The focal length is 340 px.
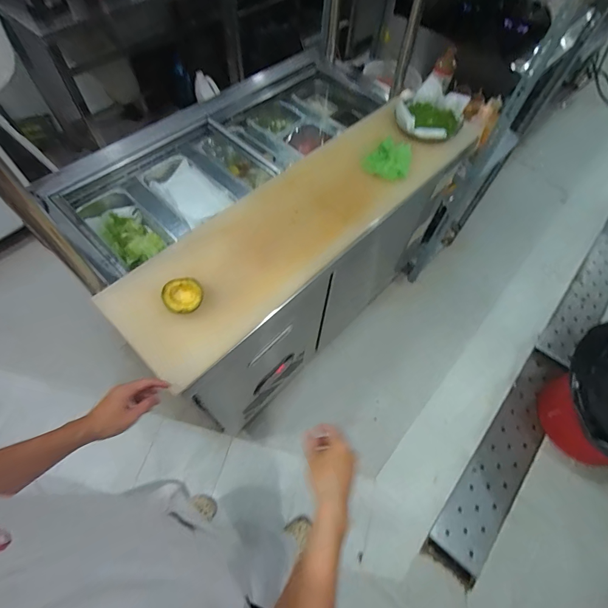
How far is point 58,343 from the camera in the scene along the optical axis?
1.619 m

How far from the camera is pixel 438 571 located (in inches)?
48.47

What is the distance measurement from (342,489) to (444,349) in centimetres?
130.7

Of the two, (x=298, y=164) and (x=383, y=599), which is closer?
(x=298, y=164)

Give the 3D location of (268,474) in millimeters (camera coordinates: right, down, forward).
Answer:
(-139, 665, 1344)

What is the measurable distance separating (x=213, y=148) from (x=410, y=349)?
1.187 metres

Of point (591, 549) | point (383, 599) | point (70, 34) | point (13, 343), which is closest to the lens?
point (383, 599)

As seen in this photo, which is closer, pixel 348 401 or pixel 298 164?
pixel 298 164

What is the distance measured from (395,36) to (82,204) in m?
1.539

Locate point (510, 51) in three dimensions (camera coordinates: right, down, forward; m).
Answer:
(0.984, -1.201, 1.642)

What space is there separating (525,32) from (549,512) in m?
2.061

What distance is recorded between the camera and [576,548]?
127.1 cm

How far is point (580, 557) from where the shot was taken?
1255 millimetres

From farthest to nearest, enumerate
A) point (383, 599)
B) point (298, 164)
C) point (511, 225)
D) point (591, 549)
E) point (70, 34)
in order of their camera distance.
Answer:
point (511, 225)
point (70, 34)
point (591, 549)
point (383, 599)
point (298, 164)

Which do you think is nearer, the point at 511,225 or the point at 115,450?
the point at 115,450

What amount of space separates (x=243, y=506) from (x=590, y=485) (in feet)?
4.447

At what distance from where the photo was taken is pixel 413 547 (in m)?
1.225

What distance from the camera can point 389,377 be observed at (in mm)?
1572

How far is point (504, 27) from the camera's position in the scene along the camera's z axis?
156.6cm

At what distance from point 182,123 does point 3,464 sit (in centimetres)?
98.0

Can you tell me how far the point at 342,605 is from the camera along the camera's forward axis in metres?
1.159

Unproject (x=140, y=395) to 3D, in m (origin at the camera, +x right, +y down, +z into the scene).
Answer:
(-0.292, 0.164, 0.616)

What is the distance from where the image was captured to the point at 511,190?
221.3 centimetres
